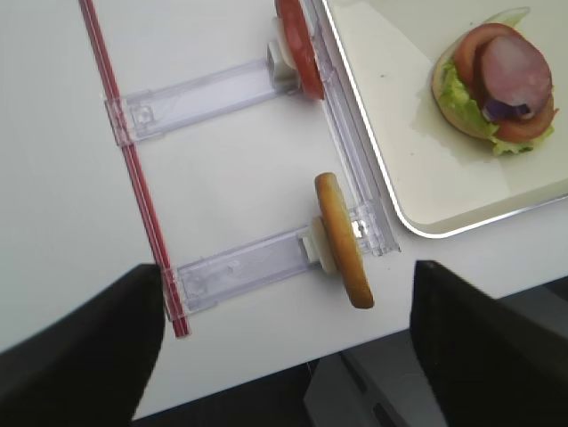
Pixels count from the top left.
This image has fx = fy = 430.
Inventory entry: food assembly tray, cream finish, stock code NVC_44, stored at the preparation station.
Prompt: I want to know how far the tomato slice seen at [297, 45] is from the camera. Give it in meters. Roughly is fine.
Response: Approx. 0.29 m

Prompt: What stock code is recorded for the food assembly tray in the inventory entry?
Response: The recorded stock code is NVC_44.

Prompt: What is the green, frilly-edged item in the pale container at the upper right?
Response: Lettuce

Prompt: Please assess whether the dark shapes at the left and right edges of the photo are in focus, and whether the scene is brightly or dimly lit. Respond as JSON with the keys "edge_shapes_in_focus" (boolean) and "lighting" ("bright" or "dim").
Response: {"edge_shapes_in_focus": false, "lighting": "bright"}

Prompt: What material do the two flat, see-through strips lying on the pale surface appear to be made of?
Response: Clear plastic

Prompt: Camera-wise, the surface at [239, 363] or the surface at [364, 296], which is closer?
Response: The surface at [364, 296]

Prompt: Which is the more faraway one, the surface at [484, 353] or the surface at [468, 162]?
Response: The surface at [468, 162]

